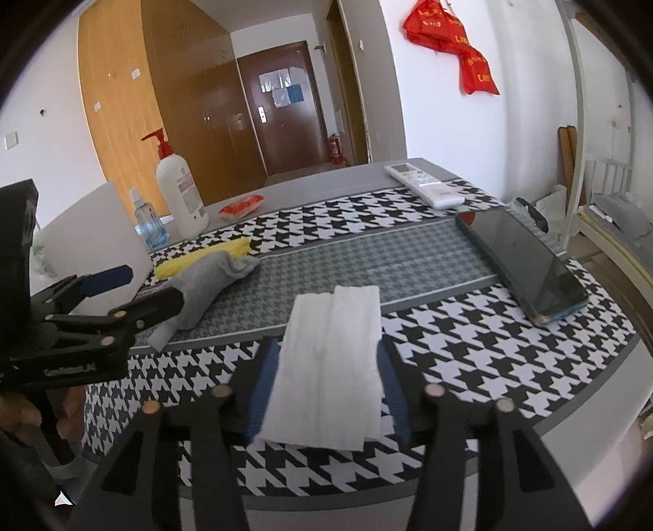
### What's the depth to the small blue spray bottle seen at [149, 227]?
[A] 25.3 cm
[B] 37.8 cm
B

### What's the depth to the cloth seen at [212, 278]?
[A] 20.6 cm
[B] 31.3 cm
A

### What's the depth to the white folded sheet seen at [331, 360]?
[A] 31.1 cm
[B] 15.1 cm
B

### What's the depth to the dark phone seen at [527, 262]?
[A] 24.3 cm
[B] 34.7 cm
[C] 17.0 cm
C

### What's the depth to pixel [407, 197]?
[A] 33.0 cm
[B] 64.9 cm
A

